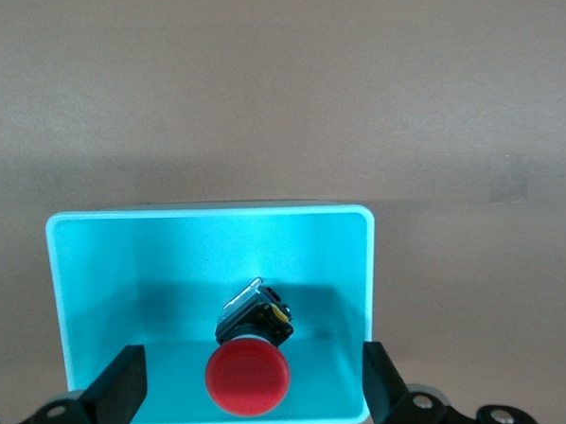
How much distance separates the camera from the cyan tray at x=97, y=267, in centimeters? Digits only.
=> 19.0
So how far away from us is the surface at x=176, y=21 in this picture, in centimeters? Digits only.
=> 20.9
How far is the red button at x=246, y=380 from where the picture was taken, in centimeters? Digits only.
=> 16.3
